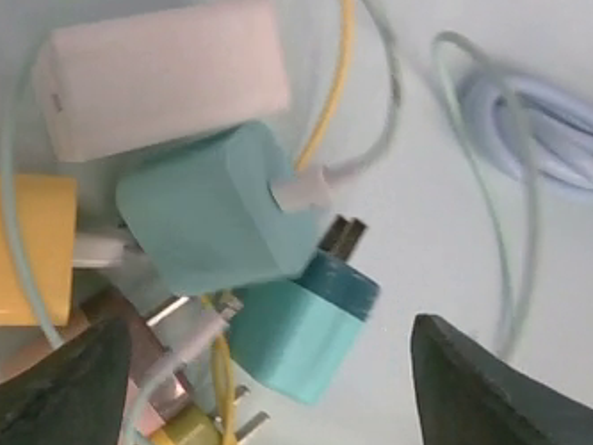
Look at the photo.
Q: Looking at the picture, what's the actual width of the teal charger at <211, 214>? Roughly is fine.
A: 5cm
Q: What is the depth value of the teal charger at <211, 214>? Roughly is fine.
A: 18cm
